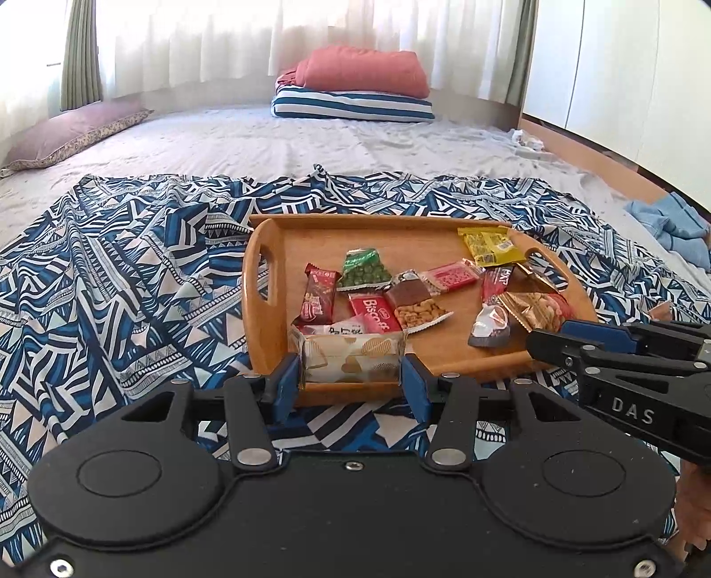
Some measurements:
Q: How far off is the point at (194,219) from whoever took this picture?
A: 36.5 cm
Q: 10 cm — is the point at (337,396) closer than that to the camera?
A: no
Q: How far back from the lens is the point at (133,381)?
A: 20.3 cm
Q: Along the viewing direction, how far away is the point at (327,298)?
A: 28.1 cm
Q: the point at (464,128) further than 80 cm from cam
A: yes
